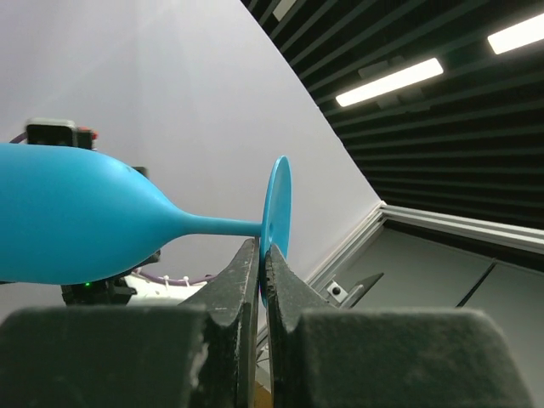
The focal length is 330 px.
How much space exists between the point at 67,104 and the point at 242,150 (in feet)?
1.373

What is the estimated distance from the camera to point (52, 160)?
0.129m

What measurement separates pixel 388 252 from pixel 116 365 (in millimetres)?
5034

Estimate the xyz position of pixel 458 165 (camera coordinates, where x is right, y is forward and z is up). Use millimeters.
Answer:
(2050, 3514, 435)

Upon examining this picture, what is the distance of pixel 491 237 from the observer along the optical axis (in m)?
0.835

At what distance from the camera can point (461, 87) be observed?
2.881 m

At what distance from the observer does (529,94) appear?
2.515 metres

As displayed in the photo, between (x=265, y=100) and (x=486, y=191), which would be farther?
(x=486, y=191)

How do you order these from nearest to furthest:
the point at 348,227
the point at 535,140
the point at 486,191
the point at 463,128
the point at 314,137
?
1. the point at 314,137
2. the point at 348,227
3. the point at 535,140
4. the point at 463,128
5. the point at 486,191

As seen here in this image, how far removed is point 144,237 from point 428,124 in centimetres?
385.8

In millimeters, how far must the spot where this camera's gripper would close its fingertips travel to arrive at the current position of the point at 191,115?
726

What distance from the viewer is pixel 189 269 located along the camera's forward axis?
0.859m

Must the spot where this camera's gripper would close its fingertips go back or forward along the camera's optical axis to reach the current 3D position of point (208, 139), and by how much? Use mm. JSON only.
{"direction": "forward", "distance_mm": 683}

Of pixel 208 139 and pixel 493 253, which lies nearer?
pixel 208 139

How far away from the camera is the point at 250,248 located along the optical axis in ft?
0.437

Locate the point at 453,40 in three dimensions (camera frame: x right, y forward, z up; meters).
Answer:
(1.457, 2.554, 1.288)

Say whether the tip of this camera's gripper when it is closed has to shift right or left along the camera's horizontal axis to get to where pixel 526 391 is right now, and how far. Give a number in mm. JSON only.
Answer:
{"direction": "right", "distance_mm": 26}

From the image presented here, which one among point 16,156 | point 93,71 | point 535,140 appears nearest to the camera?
point 16,156

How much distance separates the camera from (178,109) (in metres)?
0.801

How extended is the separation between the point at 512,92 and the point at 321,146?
2532 millimetres

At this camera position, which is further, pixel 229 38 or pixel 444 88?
pixel 444 88

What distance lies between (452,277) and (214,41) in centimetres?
391.9

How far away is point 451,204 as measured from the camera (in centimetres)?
400.0

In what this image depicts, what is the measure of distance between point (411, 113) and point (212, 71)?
128.98 inches

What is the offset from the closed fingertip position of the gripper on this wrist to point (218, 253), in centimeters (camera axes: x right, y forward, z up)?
(-12.3, 73.5, -10.7)

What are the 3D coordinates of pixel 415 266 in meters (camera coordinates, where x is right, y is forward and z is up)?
(1.899, 4.213, -0.766)

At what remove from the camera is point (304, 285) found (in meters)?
0.095
